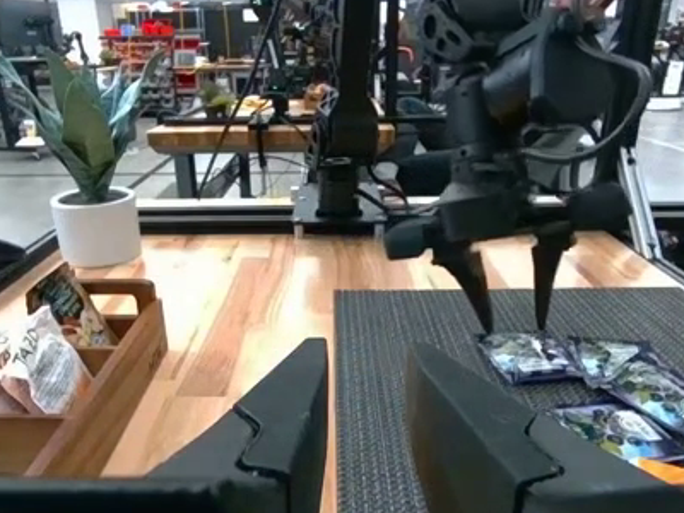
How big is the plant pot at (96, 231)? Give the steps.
Actual size ≈ 9.5 cm
Opposite edges: (58, 233), (139, 221)
Size in the image = √((139 - 58)² + (233 - 221)²) = 82 px
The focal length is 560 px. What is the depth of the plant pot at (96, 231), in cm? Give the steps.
Depth = focal length × actual size / size in the image = 560 × 9.5 / 82 = 64.9 cm
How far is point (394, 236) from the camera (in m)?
0.479
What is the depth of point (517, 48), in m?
0.388
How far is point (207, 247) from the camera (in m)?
0.725
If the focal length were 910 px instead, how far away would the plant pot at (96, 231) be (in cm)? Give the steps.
Depth = focal length × actual size / size in the image = 910 × 9.5 / 82 = 105.4 cm
